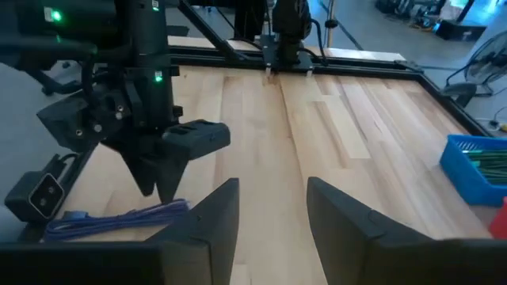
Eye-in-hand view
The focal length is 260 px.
How do I get my jaws over to the blue basket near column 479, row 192? Need all three directions.

right: 32.2 centimetres, down: 14.1 centimetres, forward: 22.9 centimetres

